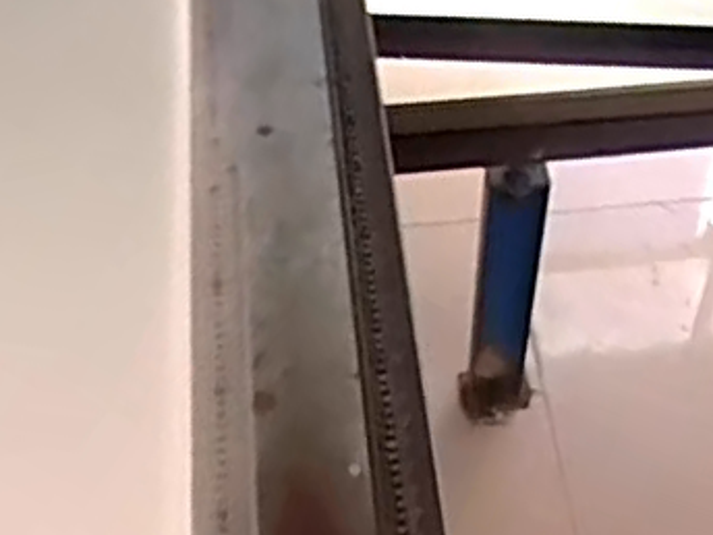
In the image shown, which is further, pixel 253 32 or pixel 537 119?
pixel 537 119

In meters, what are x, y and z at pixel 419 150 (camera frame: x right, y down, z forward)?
(0.071, -0.132, 1.302)

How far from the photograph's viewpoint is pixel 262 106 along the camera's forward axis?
1.012m

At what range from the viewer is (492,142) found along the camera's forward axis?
1.306 meters

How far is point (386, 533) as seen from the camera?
76.7cm

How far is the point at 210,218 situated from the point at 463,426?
86.2 centimetres

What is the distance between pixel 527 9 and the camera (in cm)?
284.2

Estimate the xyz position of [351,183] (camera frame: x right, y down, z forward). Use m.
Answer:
(-0.004, -0.070, 0.975)

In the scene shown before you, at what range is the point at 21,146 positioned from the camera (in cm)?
112.4

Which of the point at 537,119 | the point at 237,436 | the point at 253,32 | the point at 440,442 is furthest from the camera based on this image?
the point at 440,442

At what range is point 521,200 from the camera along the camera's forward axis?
1.410m

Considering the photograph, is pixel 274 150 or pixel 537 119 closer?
pixel 274 150

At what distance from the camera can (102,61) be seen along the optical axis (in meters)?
1.113

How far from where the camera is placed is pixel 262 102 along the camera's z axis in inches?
39.98

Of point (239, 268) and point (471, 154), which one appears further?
point (471, 154)

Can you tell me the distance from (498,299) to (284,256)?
0.703m

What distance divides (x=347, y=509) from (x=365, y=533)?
2.6cm

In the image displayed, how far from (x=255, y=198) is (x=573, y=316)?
0.998 metres

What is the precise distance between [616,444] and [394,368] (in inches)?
35.35

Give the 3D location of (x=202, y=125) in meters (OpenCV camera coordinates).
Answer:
(-0.129, -0.120, 1.003)

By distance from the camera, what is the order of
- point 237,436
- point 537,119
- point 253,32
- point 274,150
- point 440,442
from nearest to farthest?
point 237,436
point 274,150
point 253,32
point 537,119
point 440,442

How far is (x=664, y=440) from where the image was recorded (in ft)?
5.411

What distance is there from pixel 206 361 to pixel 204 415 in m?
0.042
